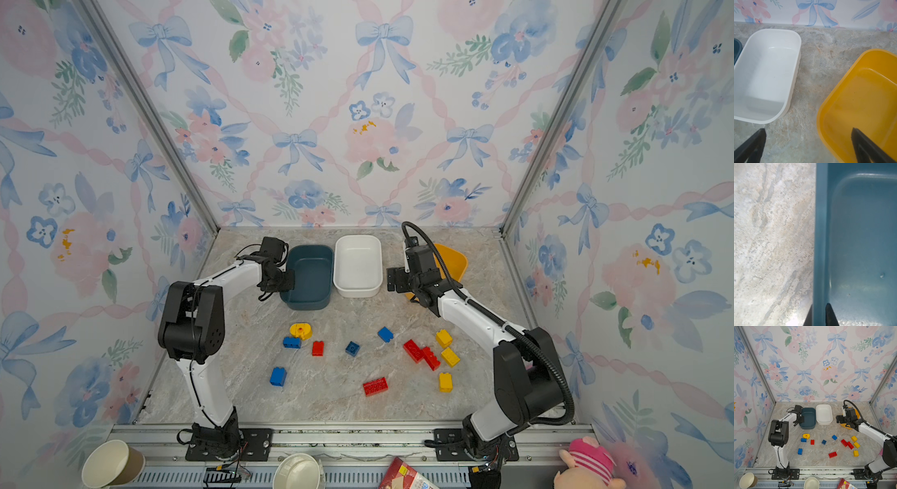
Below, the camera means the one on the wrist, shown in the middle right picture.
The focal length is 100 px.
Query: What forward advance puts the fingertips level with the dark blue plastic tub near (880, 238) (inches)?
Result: 1.9 inches
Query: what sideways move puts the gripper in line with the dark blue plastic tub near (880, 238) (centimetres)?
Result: right by 7.2 centimetres
